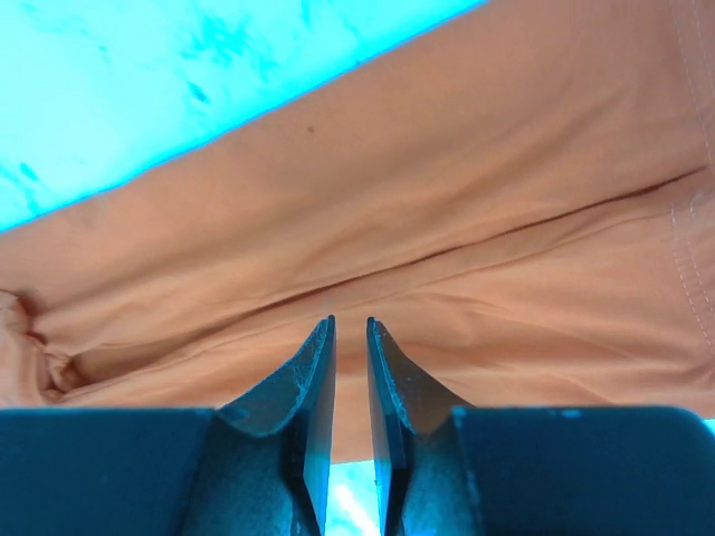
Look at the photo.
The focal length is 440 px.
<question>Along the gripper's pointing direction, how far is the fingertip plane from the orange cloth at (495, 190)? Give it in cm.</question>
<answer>Approximately 7.7 cm.</answer>
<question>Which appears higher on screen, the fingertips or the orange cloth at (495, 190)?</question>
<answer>The orange cloth at (495, 190).</answer>
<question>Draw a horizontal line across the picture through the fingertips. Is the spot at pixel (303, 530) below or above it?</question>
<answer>Below.</answer>
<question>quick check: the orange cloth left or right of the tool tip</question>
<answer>Right.</answer>
